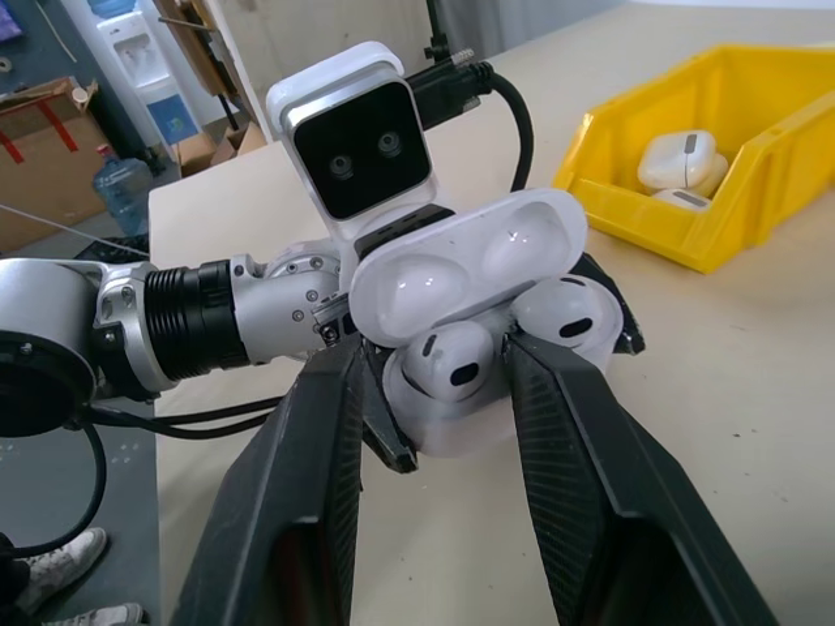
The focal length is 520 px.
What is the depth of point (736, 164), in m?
0.275
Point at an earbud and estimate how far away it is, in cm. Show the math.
Pixel: (448, 361)
Edge pixels: (438, 327), (462, 399)
Size in pixels = √((462 − 438)² + (399 − 327)²) = 76 px
True size ≈ 1.7 cm
Distance = focal length × true size ÷ size in pixels = 520 × 1.7 ÷ 76 = 11.6 cm
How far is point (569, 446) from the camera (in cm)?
6.7
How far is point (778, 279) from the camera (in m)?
0.283
